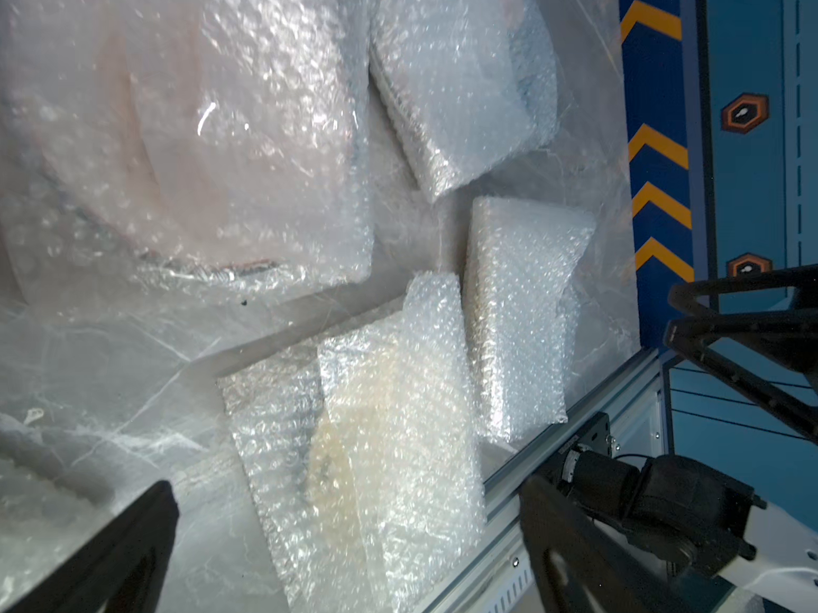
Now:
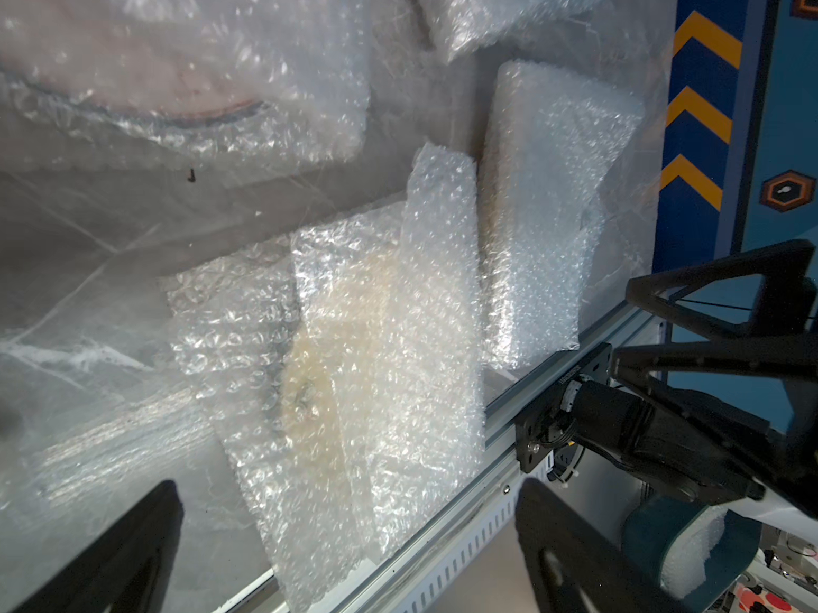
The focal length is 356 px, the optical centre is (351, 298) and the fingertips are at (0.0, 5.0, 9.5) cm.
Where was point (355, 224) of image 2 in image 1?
[365, 332]
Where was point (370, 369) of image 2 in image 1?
[380, 446]
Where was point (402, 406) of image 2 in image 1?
[407, 478]
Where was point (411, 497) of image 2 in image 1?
[418, 563]
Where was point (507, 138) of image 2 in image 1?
[483, 252]
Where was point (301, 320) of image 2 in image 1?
[324, 408]
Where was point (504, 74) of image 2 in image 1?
[477, 205]
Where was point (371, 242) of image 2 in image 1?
[378, 344]
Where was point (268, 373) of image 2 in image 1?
[299, 453]
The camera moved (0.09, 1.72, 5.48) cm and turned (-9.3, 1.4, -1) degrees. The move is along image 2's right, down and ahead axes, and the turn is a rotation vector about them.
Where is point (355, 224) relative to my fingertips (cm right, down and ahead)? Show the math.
Match in image 1: (365, 332)
Lens distortion: small, but non-square pixels can throw off triangulation
Depth: about 17.7 cm
Right of the camera: about 0.2 cm
Down from the camera: about -3.4 cm
Offset = (right, down, depth) - fingertips = (0.2, -3.4, 17.7) - (0.0, 5.0, 9.5) = (0.2, -8.4, 8.2) cm
Is that point where the fingertips would close? no
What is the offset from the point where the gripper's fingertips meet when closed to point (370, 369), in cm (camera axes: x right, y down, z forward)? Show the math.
Match in image 1: (380, 446)
Lens distortion: small, but non-square pixels can throw off triangulation
Depth: about 18.8 cm
Right of the camera: about 1.0 cm
Down from the camera: about 3.5 cm
Offset = (right, down, depth) - fingertips = (1.0, 3.5, 18.8) - (0.0, 5.0, 9.5) = (1.0, -1.5, 9.3) cm
Is that point where the fingertips would close? no
